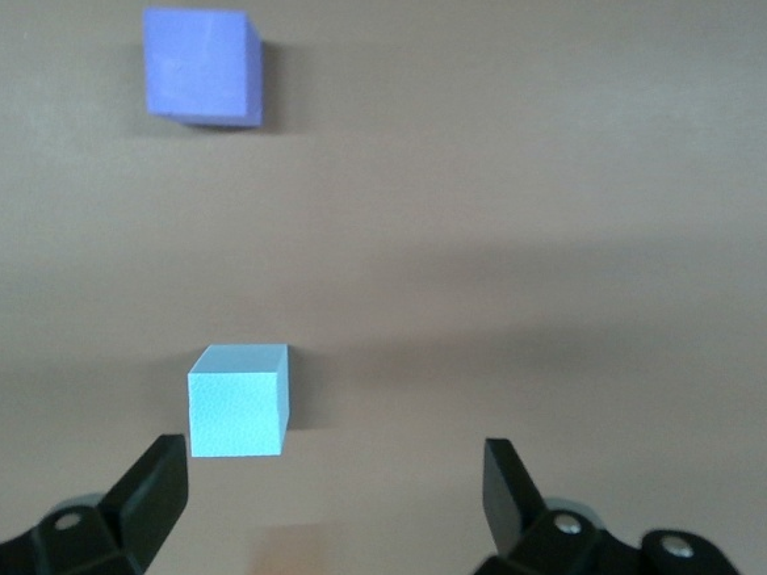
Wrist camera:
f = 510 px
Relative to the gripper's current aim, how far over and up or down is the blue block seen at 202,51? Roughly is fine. left by 4 inches and up by 7 inches
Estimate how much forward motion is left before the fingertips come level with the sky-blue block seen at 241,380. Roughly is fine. 7 inches
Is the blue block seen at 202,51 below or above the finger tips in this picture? above
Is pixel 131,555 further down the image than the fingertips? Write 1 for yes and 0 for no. 1
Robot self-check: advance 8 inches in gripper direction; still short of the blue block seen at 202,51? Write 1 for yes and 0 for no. 0
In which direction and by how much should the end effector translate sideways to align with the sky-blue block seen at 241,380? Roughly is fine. left by 3 inches
